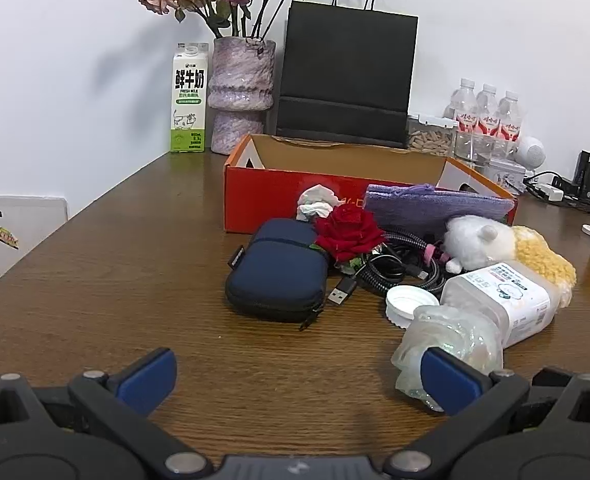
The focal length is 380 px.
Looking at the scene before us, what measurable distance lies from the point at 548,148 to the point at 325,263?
0.872 m

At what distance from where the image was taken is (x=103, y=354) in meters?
0.219

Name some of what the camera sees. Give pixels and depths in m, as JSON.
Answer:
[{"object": "plain white wall", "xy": [534, 15], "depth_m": 0.702}, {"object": "brown wood-grain table", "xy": [108, 283], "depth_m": 0.296}]

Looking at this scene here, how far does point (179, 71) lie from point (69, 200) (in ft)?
1.654

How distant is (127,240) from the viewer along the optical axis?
0.371m

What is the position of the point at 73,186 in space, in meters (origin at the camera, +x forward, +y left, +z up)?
(0.918, 0.602, 0.150)

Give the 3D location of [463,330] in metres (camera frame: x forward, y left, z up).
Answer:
(0.178, -0.086, -0.045)

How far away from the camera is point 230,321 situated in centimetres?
26.8

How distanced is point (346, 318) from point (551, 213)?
60.6cm

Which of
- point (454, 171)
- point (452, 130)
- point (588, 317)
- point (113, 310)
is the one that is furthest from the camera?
point (452, 130)

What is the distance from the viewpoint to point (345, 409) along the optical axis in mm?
200

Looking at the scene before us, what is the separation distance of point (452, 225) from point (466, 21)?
0.694 meters

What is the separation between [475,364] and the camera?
168mm

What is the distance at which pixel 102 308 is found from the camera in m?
0.264

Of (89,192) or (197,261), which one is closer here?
(197,261)

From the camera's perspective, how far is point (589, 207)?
74.2cm

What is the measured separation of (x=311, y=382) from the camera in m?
0.218

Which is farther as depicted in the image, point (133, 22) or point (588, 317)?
point (133, 22)
